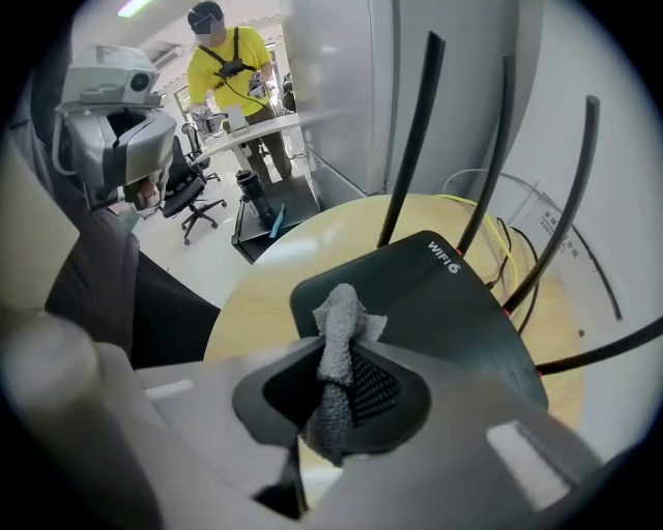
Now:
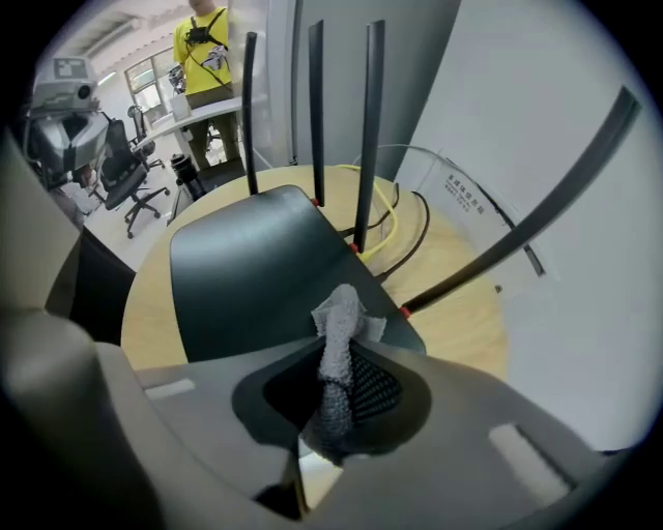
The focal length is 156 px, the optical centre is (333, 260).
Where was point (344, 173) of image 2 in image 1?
[450, 205]
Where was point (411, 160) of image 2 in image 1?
[503, 190]
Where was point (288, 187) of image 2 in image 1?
[429, 234]
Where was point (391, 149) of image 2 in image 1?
[468, 170]
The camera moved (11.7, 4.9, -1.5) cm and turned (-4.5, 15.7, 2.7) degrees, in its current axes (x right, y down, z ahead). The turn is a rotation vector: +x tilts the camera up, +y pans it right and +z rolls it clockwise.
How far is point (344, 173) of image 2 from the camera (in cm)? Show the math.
Match in image 1: (450, 205)
Lens distortion: too large to triangulate
Depth by eye ≈ 30.0 cm
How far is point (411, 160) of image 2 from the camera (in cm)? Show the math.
Match in image 1: (503, 190)
Lens distortion: too large to triangulate
Depth by eye ≈ 34.0 cm
